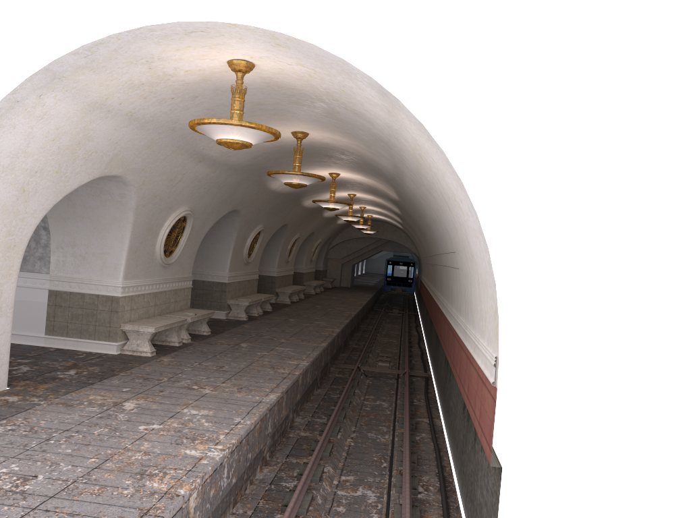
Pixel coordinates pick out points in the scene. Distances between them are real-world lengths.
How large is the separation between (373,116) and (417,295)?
122ft

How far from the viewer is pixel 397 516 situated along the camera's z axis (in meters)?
6.89

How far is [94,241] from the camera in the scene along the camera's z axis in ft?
33.0

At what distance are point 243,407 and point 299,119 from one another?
14.3 feet

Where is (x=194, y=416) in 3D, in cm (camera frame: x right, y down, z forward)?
(-174, 181, 688)

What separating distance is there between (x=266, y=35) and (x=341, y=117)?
2693mm

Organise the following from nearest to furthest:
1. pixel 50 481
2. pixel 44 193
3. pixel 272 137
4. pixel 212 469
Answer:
pixel 50 481 → pixel 212 469 → pixel 272 137 → pixel 44 193

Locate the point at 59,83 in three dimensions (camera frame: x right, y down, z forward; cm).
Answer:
(-285, -175, 598)

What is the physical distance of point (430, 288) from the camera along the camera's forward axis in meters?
19.1

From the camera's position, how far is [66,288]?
400 inches

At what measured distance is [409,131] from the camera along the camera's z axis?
6.05 meters

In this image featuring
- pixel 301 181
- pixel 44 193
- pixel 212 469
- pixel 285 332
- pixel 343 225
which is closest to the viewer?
pixel 212 469

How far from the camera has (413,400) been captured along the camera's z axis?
41.6ft

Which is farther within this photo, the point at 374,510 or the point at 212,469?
the point at 374,510

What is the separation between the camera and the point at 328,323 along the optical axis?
55.9ft

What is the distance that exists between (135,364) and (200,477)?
15.6 feet

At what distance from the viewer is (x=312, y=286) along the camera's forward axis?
28.0m

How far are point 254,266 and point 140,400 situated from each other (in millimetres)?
11416

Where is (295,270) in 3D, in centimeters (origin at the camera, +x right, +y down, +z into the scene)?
(-232, 52, 2801)

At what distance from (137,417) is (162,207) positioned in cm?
483

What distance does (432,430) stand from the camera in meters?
10.5

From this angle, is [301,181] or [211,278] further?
[211,278]
